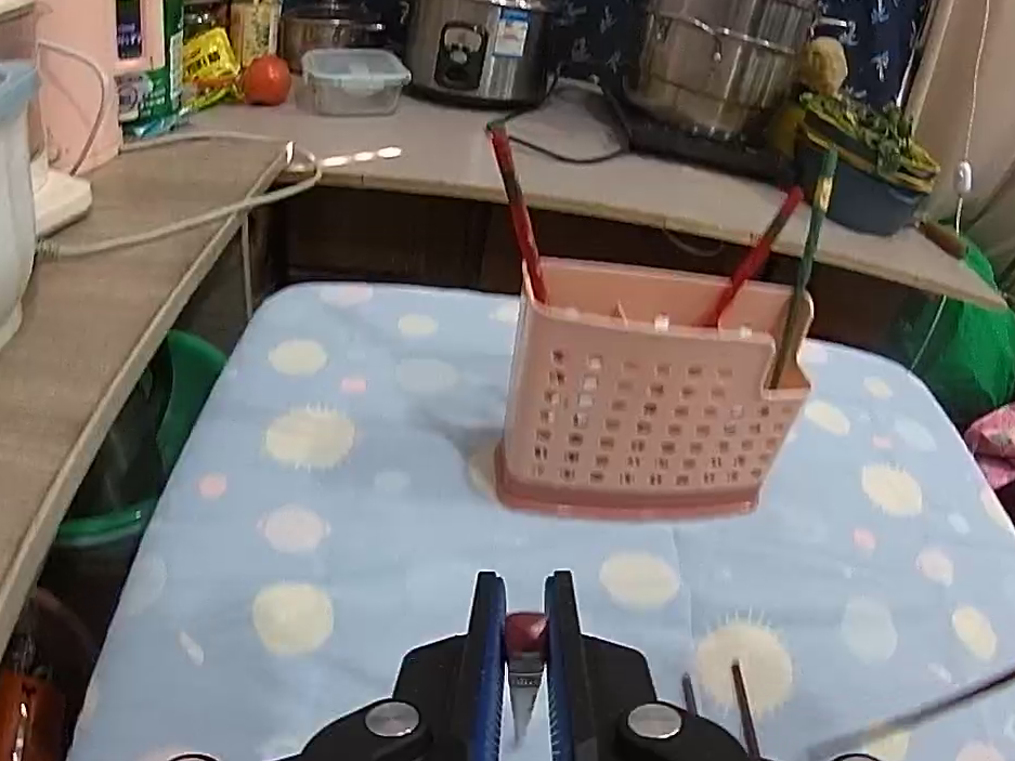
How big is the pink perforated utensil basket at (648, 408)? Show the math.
Real size: about 15.9 cm
Edge pixels: (641, 517), (672, 272)
Apparent size = sqrt((672 - 641)^2 + (517 - 272)^2) = 247 px
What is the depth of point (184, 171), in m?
0.592
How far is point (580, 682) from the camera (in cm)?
8.7
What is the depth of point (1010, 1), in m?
0.846
